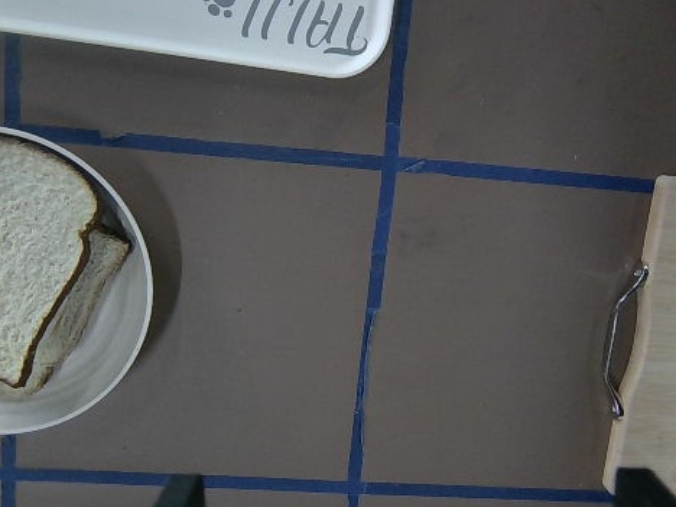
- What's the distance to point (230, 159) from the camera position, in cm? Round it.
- 44 centimeters
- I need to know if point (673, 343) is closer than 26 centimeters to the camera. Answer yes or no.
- No
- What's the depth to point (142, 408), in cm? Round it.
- 47 centimeters
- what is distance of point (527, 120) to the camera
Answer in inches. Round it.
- 18 inches
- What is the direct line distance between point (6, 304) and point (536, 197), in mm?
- 346 millimeters
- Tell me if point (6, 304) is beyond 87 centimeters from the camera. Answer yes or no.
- No
